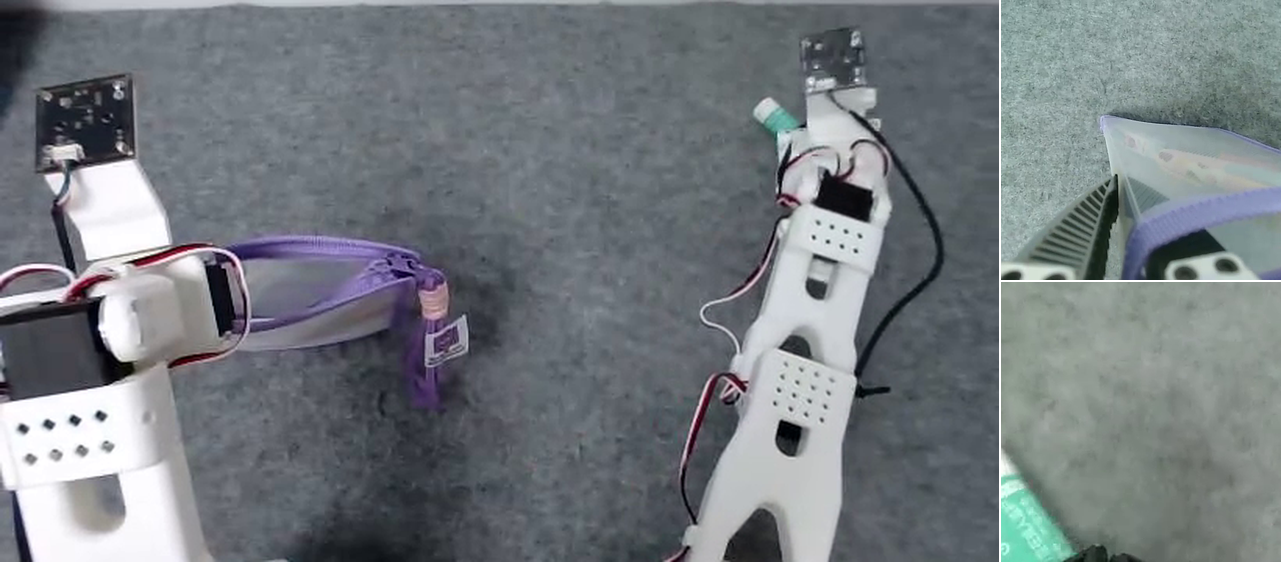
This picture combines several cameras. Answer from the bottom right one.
Operator: Give me the range from the camera to the surface at (1261, 340).
Robot: roughly 21.8 cm
Operator: How far back from the lens is the surface at (1118, 360)?
Robot: roughly 18.7 cm
Operator: Of the two, the surface at (1082, 480) and the surface at (1150, 367), which is closest to the camera?
Robot: the surface at (1082, 480)
Operator: Let me check the distance from the surface at (1211, 542) to the surface at (1118, 360).
Robot: roughly 7.2 cm
Operator: Please tell me whether the surface at (1118, 324) or the surface at (1211, 542) is farther from the camera.
Robot: the surface at (1118, 324)
Operator: What's the distance to the surface at (1137, 390) from the camera position?
Robot: roughly 18.3 cm
Operator: Taking depth into account, what's the distance between the surface at (1261, 340) and the surface at (1118, 324)?
Robot: roughly 6.2 cm
Operator: Give an estimate of the distance between the surface at (1082, 480) and the surface at (1150, 367).
Robot: roughly 5.5 cm
